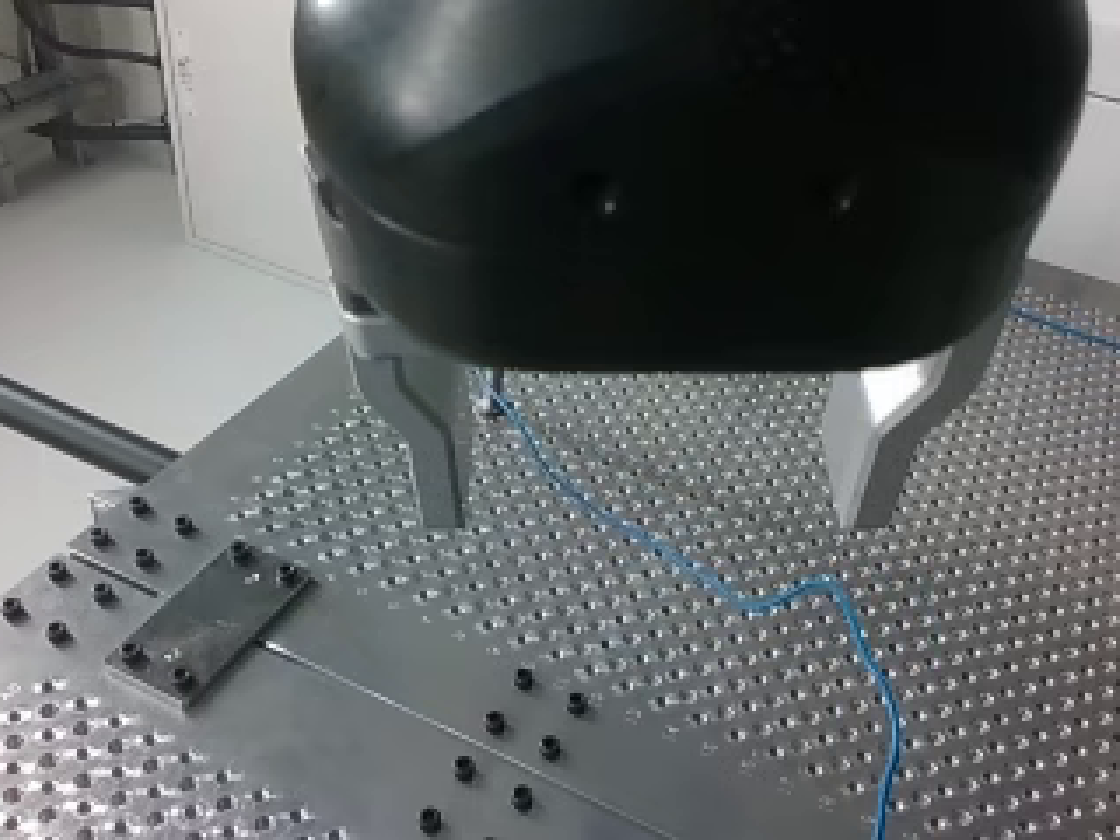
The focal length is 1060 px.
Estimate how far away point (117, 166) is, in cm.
229.9
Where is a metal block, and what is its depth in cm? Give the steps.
Position in the image: (180, 652)
Opposite edges: (144, 686), (273, 557)
Span in pixels = sqrt((273 - 144)**2 + (686 - 557)**2) = 182 px
Actual span ~ 9.5 cm
Distance from the camera = focal length * actual span / span in pixels = 1060 * 9.5 / 182 = 55.3 cm
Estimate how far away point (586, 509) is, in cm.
64.6
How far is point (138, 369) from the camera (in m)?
1.778
